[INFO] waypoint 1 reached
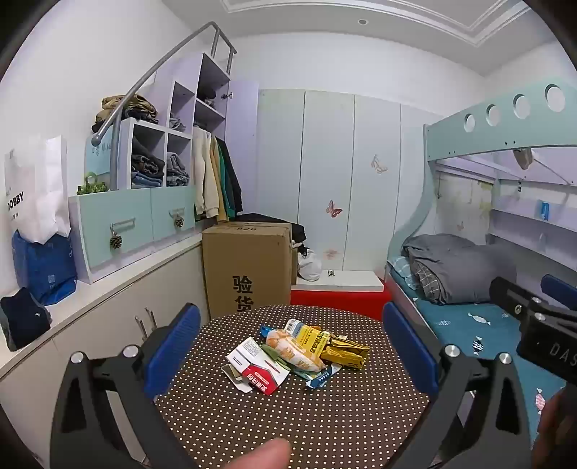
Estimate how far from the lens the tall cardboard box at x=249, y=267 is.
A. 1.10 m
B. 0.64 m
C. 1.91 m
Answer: A
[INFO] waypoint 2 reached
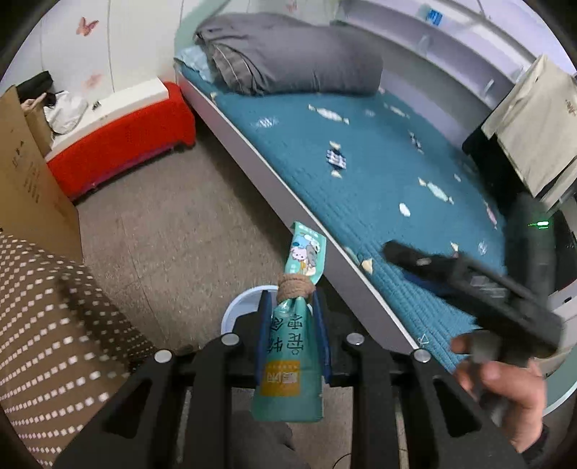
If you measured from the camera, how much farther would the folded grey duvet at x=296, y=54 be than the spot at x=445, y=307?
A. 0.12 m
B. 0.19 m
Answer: B
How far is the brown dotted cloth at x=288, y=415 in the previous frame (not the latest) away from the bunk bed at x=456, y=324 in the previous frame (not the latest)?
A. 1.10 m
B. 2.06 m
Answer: A
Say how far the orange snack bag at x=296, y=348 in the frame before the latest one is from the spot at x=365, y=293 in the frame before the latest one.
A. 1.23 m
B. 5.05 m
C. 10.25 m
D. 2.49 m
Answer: A
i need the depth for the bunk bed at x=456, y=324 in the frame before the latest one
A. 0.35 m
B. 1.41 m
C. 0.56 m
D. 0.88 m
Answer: D
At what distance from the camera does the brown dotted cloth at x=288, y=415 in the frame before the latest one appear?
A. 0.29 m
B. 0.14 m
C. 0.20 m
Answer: A
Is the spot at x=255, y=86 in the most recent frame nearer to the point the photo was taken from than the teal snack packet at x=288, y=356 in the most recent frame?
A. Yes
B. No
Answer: B
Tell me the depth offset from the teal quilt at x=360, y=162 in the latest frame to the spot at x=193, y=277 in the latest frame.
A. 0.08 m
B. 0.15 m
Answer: B
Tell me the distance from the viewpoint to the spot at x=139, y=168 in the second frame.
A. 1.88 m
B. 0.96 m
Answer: B
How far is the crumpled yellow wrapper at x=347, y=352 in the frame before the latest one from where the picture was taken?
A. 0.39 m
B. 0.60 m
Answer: A
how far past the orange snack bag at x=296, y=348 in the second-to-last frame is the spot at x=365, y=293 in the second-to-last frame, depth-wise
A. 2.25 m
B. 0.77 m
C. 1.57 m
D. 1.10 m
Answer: D
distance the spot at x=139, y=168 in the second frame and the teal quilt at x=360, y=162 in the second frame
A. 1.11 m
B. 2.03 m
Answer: A
